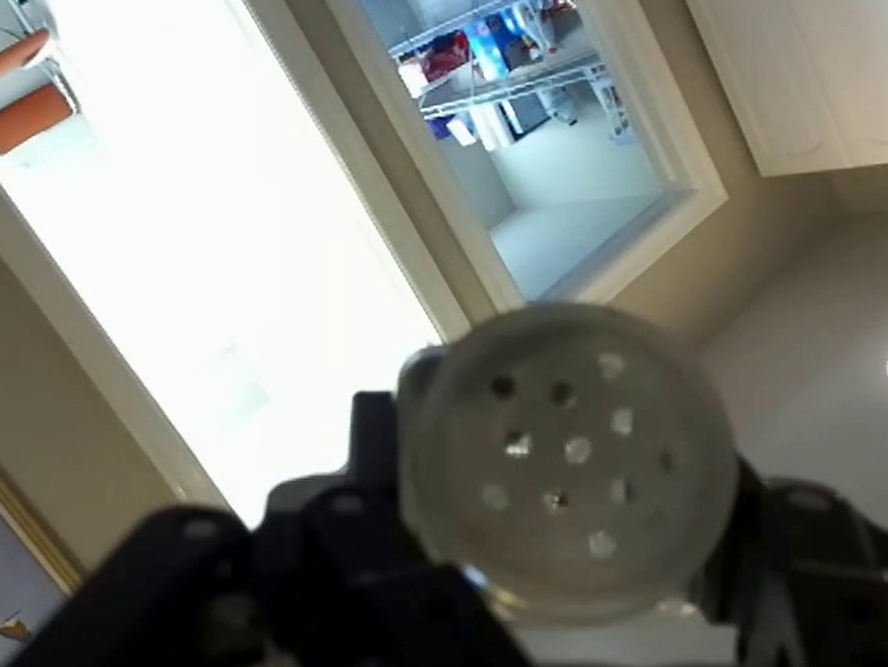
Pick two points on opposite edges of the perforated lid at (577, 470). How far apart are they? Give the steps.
Actual span: about 4.5 cm
Edges: (449, 351), (690, 576)
Span in the image = sqrt((690 - 449)^2 + (576 - 351)^2) = 330 px
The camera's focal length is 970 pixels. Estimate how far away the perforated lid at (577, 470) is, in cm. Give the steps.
Distance = focal length * actual span / span in the image = 970 * 4.5 / 330 = 13.2 cm
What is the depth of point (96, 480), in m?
2.201
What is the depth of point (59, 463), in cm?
216.6
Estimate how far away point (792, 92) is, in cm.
293.6
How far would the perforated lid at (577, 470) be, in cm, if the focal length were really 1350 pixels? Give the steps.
Distance = focal length * actual span / span in the image = 1350 * 4.5 / 330 = 18.4 cm
